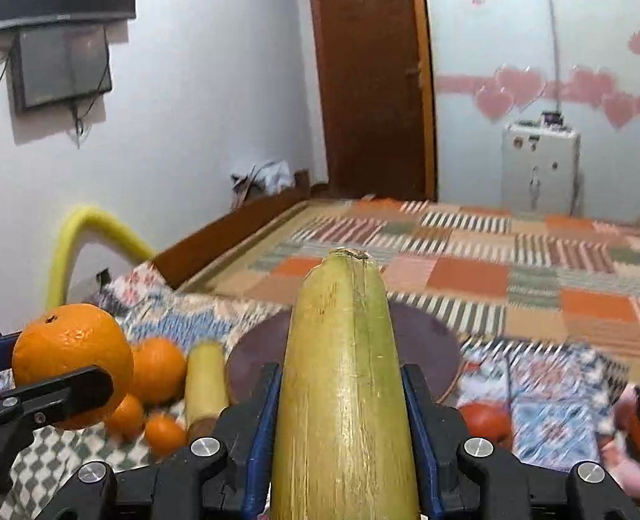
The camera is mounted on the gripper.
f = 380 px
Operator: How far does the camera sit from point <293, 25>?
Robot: Close to 2.49 metres.
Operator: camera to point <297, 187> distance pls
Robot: Roughly 1.49 metres.
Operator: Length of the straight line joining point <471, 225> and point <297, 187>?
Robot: About 0.69 metres, straight-line.
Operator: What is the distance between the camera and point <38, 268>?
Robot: That's 1.07 metres.
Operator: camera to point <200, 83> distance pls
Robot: About 1.75 metres.
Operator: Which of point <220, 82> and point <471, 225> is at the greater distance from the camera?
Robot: That's point <220, 82>.
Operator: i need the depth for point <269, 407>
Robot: Somewhere near 0.09 metres.
